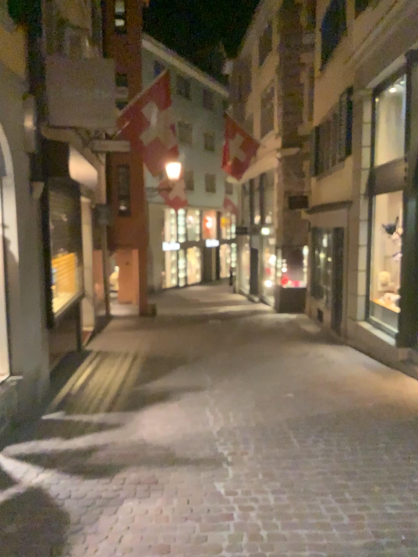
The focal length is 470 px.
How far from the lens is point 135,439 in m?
4.18

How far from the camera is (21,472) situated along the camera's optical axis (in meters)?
3.51

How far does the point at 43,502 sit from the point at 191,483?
1003mm

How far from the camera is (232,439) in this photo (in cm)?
420

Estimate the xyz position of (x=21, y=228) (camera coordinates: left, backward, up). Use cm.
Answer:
(191, -481, 45)

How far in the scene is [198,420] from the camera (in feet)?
15.4

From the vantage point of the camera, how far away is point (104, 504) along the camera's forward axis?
3070 millimetres

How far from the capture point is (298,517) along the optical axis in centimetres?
292

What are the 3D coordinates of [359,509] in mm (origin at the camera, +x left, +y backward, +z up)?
(-974, -3031, -1527)

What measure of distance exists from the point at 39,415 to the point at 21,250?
1683mm

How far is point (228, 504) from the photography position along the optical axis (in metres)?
3.07

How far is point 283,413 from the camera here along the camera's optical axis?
488 centimetres

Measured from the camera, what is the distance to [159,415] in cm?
480

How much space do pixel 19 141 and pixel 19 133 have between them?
0.31ft

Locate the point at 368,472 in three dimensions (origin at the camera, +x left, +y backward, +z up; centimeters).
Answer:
(-120, -354, -151)
